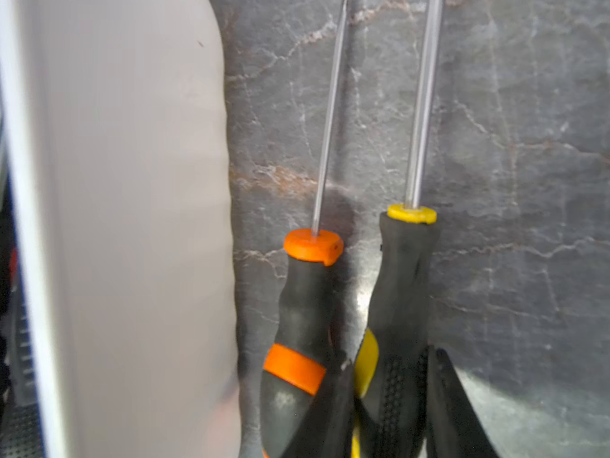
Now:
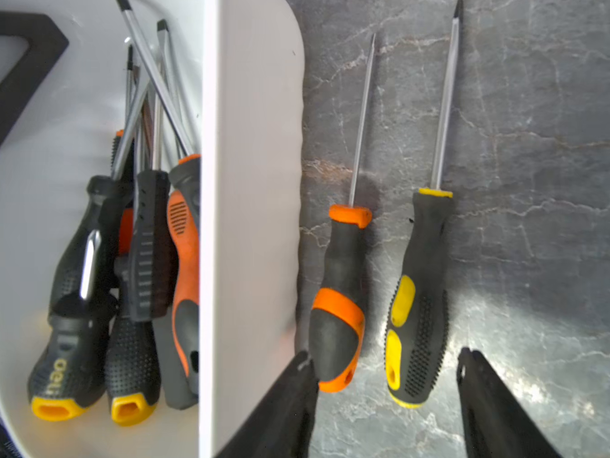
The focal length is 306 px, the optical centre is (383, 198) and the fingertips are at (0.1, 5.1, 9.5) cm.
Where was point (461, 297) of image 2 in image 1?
[459, 355]
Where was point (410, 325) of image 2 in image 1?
[371, 397]
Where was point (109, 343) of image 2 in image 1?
[0, 425]
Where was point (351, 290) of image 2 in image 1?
[313, 348]
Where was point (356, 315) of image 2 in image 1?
[319, 380]
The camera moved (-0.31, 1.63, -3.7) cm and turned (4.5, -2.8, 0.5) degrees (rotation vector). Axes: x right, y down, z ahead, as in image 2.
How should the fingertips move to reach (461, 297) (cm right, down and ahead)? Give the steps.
In image 1: (459, 355)
Lens distortion: small
With the camera's turn undone = (459, 355) rotated by (-4.5, 2.8, -0.5) degrees = (481, 388)
Disparity in y = 388 - 297 = 91 px
Pixels from centre = 388 - 198 = 190 px
Depth = (focal length · move down - pixels from centre · move ahead) / disparity = (306 · 1.63 - 190 · (-3.7)) / 91 = (498.78 - (-703)) / 91 = 1201.78 / 91 = 13.2 cm
Right of the camera ≈ 3.4 cm
Down from the camera ≈ 4.0 cm
Offset = (right, down, depth) - fingertips = (3.4, 4.0, 13.2) - (0.1, 5.1, 9.5) = (3.3, -1.1, 3.7) cm
Would closing now pinch that exact spot? no
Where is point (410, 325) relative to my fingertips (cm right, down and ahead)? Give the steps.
In image 1: (371, 397)
Lens distortion: small
With the camera's turn undone = (371, 397) rotated by (-4.5, 2.8, -0.5) degrees = (388, 433)
Disparity in y = 433 - 325 = 108 px
Pixels from centre = 433 - 198 = 235 px
Depth = (focal length · move down - pixels from centre · move ahead) / disparity = (306 · 1.63 - 235 · (-3.7)) / 108 = (498.78 - (-869.5)) / 108 = 1368.28 / 108 = 12.7 cm
Right of the camera ≈ 1.1 cm
Down from the camera ≈ 4.9 cm
Offset = (right, down, depth) - fingertips = (1.1, 4.9, 12.7) - (0.1, 5.1, 9.5) = (1.0, -0.2, 3.2) cm
Would closing now pinch that exact spot? no
